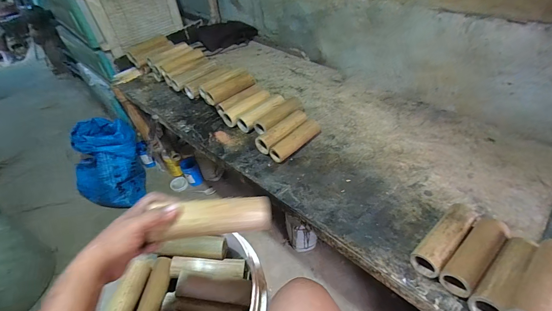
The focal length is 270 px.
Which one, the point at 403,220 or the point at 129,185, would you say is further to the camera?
the point at 129,185

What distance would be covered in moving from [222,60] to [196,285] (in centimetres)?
95.4

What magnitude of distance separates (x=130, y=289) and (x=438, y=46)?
3.598ft

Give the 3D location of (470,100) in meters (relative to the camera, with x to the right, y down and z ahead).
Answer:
(0.628, -0.177, 0.873)

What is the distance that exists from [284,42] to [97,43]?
809 mm

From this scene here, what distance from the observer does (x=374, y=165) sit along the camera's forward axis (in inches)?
29.40

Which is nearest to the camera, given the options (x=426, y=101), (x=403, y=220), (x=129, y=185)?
(x=403, y=220)

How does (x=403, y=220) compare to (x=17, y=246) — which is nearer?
(x=403, y=220)

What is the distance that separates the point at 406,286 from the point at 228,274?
0.400 meters

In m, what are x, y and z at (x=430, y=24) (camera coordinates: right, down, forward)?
(0.481, -0.407, 0.841)

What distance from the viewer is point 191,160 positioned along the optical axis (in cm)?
139.3

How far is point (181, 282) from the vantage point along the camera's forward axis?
24.29 inches

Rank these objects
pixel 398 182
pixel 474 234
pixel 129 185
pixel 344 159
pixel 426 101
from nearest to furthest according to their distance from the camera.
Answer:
pixel 474 234
pixel 398 182
pixel 344 159
pixel 426 101
pixel 129 185

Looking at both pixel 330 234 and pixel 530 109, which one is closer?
pixel 330 234

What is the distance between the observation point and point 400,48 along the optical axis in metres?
0.948

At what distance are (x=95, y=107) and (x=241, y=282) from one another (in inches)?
78.89

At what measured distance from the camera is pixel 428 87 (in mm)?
950

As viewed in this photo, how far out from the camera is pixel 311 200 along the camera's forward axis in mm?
667

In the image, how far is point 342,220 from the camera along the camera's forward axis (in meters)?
0.622

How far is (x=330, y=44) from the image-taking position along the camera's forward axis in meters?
1.138

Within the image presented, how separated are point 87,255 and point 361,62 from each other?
3.475 ft

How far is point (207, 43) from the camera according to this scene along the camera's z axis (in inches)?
53.82

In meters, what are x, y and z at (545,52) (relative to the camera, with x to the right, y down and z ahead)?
(0.699, -0.268, 0.701)
